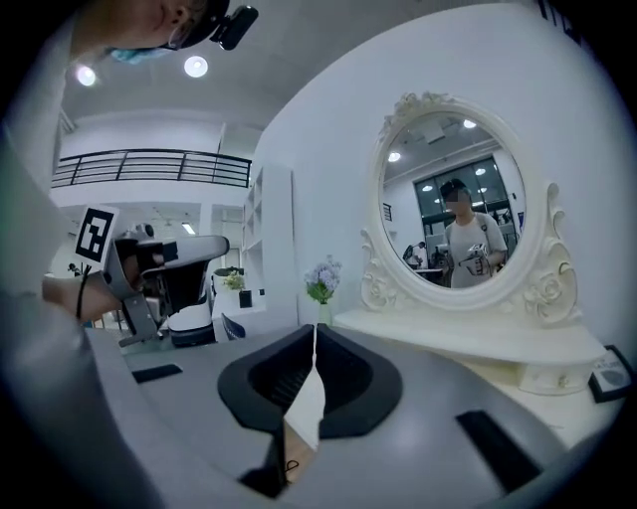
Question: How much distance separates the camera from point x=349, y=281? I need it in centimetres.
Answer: Its depth is about 66.1 cm.

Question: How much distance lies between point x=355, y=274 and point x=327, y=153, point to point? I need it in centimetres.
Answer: It comes to 70.8 cm.

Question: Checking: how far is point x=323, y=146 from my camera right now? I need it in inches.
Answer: Depth: 32.8 in.

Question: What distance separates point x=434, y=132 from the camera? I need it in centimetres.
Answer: 35.8 cm, roughly.

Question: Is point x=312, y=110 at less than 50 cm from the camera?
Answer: no

